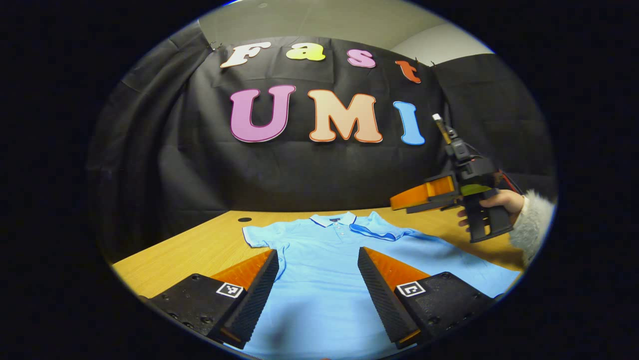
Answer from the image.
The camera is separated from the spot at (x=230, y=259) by 242 mm.
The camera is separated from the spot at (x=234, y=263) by 233 mm.
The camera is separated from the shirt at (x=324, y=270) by 223 mm.
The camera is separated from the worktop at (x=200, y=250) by 253 mm.
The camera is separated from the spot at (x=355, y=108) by 636 mm.
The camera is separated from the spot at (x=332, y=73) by 612 mm.
